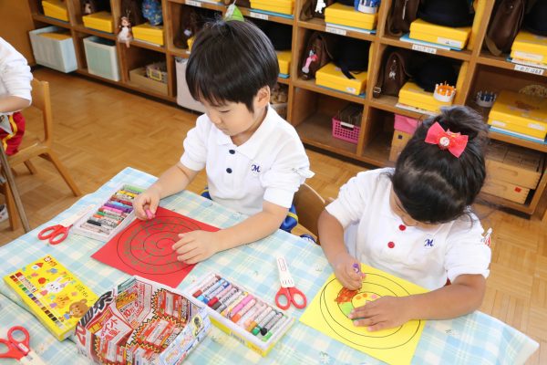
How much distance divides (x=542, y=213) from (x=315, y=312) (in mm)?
1914

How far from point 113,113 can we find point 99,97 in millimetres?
328

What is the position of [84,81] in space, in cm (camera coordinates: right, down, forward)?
(-151, -81, 356)

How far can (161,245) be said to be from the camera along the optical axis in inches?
39.9

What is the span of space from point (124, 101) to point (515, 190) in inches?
103

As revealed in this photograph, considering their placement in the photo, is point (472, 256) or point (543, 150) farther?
point (543, 150)

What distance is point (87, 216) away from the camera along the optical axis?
3.47ft

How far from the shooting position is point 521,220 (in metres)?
2.24

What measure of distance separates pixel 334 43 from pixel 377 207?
5.65 ft

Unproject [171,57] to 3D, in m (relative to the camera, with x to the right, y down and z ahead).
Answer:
(-0.69, -0.85, 3.05)

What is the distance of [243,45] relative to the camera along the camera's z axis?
1030 millimetres

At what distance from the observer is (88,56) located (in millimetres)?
3424

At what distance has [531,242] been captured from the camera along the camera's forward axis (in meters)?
2.09

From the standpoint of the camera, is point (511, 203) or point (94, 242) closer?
point (94, 242)

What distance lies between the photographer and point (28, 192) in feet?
7.45

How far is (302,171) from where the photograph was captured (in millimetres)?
1197

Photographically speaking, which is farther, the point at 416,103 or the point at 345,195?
the point at 416,103

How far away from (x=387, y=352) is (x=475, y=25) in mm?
1734

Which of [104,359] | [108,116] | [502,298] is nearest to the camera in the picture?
[104,359]

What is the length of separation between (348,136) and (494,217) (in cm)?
92

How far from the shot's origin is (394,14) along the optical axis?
2.20 meters

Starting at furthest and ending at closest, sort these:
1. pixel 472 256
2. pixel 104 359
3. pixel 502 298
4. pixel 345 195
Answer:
pixel 502 298 > pixel 345 195 > pixel 472 256 > pixel 104 359

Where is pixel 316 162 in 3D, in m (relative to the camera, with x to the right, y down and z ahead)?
(0.25, -0.12, 2.62)
